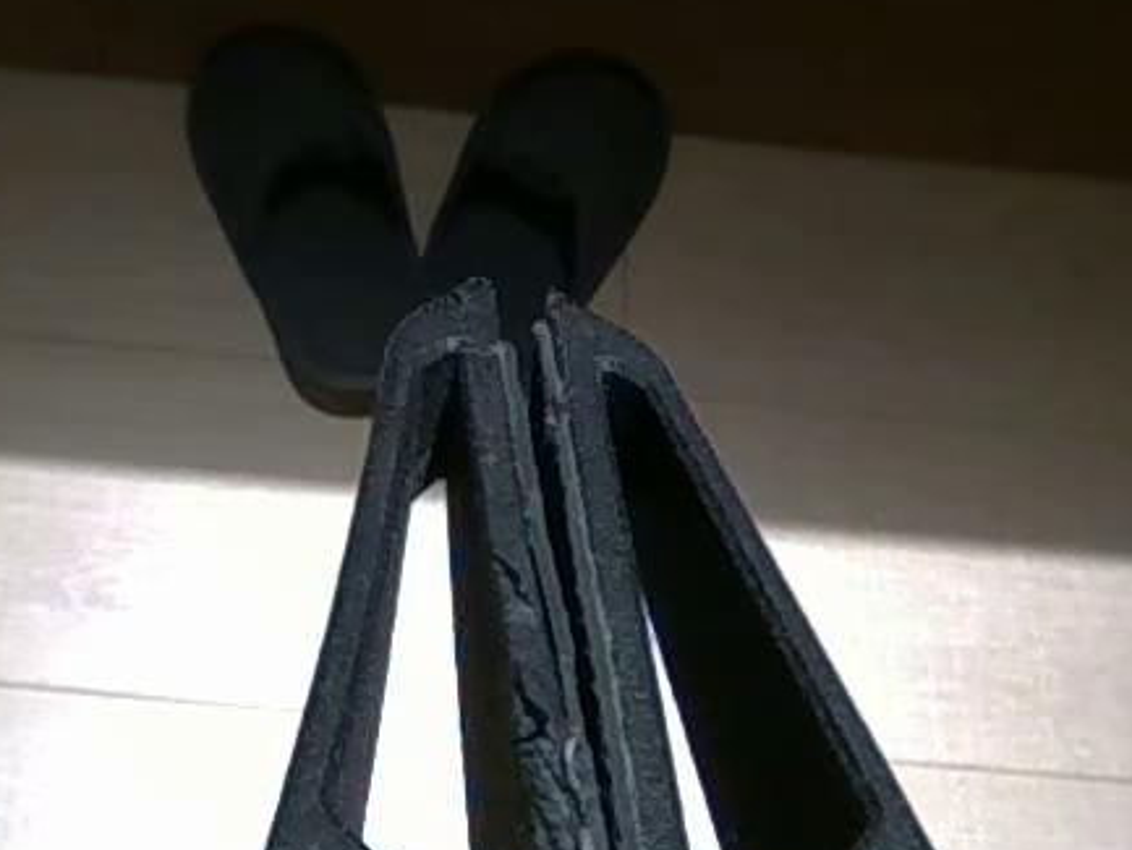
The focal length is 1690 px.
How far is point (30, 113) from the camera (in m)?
0.96
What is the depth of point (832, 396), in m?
0.89
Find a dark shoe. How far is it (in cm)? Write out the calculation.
Location: (286, 119)
Opposite edges: (233, 253), (397, 178)
Apparent span = √((397 - 233)² + (253 - 178)²) = 180 px
Real span ≈ 9.7 cm
Depth = focal length × real span / apparent span = 1690 × 9.7 / 180 = 91.1 cm
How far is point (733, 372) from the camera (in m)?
0.89
